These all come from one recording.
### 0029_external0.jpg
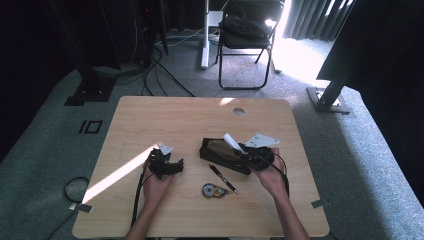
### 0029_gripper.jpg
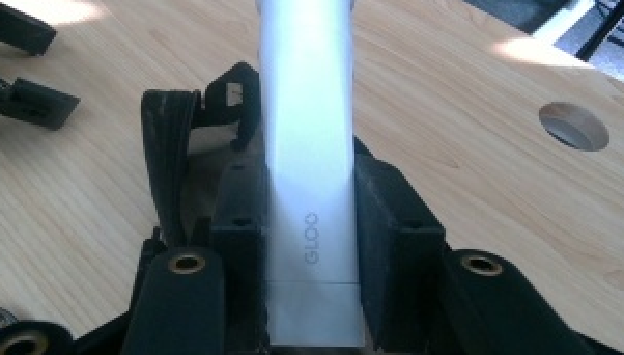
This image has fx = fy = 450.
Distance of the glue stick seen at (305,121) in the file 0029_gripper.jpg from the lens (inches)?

4.4 inches.

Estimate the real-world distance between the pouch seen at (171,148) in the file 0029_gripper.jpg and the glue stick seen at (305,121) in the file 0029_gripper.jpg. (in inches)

3.7 inches.

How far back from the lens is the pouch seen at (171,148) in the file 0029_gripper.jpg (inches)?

7.3 inches.

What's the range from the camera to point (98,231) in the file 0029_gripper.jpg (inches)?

9.1 inches.

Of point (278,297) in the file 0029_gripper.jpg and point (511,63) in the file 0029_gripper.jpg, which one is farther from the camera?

Point (511,63) in the file 0029_gripper.jpg.

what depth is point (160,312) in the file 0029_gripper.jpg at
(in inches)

2.3 inches.

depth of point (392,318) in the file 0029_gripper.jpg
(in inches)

3.2 inches.

